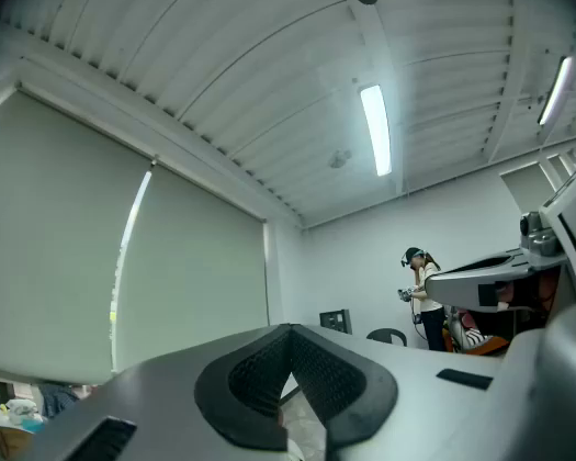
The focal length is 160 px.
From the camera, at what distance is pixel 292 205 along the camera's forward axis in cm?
303.2

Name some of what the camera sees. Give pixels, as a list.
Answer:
- person (422, 295)

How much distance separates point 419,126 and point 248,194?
8.068 feet

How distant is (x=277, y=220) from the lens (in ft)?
8.986

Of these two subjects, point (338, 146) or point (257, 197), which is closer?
point (338, 146)

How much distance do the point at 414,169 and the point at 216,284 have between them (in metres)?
3.356

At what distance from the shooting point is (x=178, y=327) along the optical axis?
1.073 metres

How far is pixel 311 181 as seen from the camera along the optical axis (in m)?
2.497

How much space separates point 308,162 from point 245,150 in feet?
2.745

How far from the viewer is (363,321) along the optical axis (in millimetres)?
2360

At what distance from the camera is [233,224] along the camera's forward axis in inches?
81.75

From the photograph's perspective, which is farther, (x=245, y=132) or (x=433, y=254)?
(x=433, y=254)

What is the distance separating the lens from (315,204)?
10.068 feet

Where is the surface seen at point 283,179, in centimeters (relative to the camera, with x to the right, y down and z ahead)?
(-6.5, -75.4, 239.9)

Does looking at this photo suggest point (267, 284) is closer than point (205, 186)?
No

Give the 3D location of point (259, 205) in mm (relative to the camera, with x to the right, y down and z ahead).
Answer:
(-425, -371, 2449)

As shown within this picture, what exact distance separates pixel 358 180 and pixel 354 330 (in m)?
2.494

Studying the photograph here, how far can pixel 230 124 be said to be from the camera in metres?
1.536
